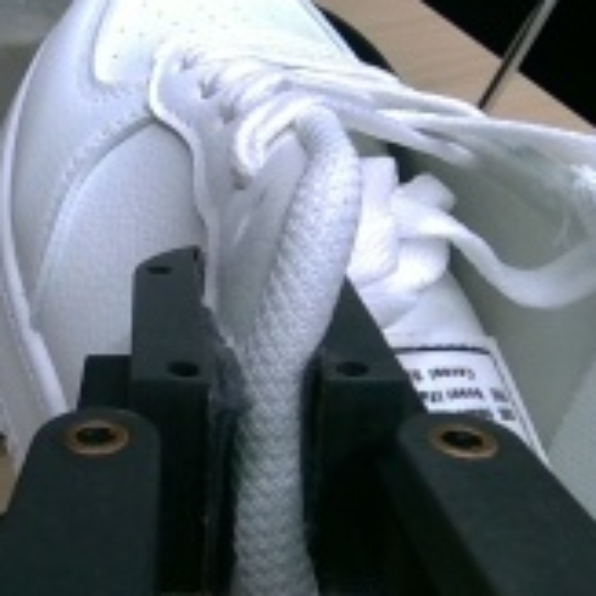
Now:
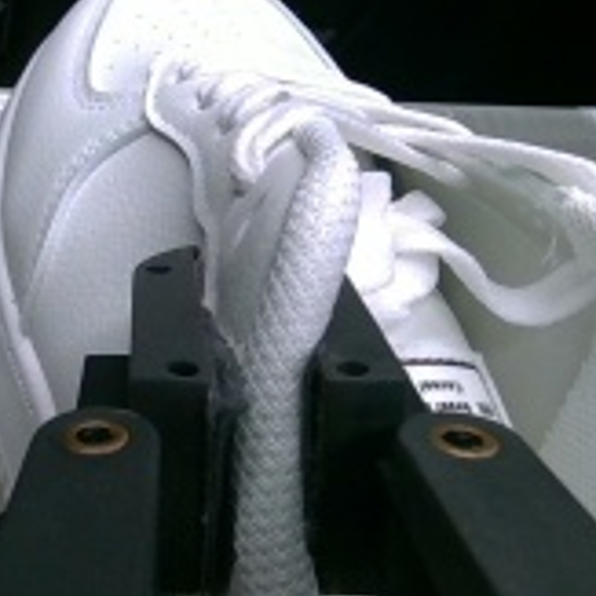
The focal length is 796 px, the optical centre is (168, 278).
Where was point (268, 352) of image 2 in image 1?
moved
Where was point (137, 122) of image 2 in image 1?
moved
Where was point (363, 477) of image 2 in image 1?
on the gripper
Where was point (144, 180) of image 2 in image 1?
moved
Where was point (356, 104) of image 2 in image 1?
moved
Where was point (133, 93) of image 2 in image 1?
moved
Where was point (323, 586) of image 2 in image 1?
on the gripper
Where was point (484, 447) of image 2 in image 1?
on the gripper
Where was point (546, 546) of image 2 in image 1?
on the gripper
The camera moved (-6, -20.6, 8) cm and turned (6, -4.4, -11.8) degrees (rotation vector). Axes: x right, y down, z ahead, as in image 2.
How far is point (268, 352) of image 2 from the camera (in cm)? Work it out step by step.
Match in image 1: it moved, so can't triangulate
Depth ≈ 8.8 cm
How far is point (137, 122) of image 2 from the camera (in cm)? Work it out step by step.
Match in image 1: it moved, so can't triangulate
Depth ≈ 16.5 cm
